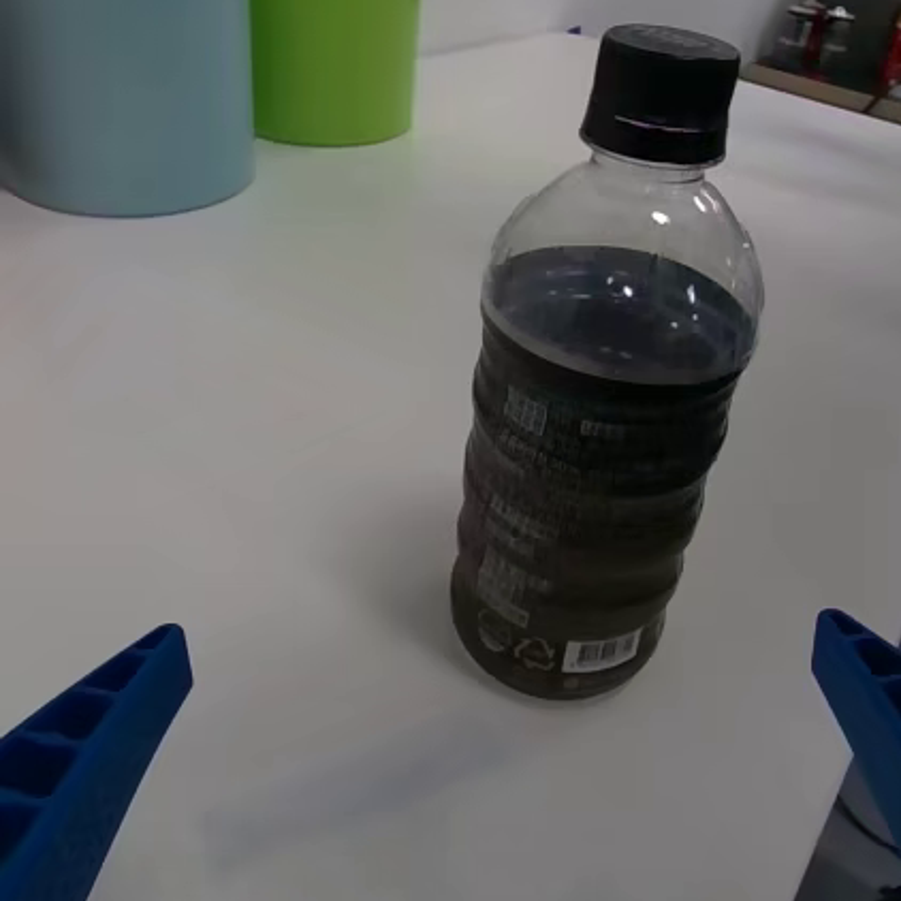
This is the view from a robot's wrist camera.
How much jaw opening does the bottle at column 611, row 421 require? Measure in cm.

roughly 6 cm

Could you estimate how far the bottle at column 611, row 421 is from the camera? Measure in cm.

roughly 19 cm

